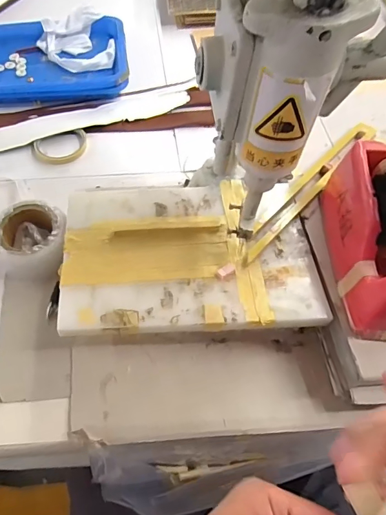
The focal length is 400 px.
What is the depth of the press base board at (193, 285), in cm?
48.7
